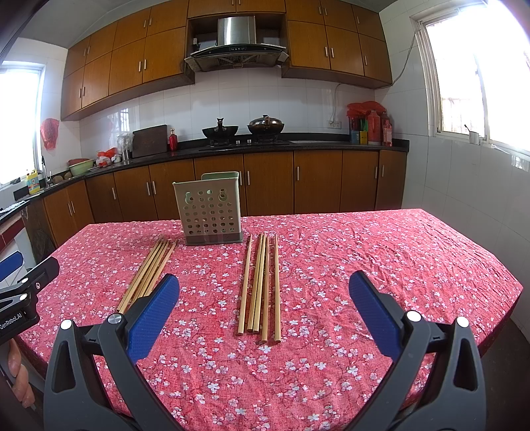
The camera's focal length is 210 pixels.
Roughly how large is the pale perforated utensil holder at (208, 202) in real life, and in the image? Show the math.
Real size ≈ 16.0 cm
Edges: (205, 173), (210, 244)
Size in pixels = sqrt((210 - 205)^2 + (244 - 173)^2) = 71 px
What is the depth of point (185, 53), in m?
1.299
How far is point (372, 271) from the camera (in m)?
0.325
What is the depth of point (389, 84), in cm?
156.8
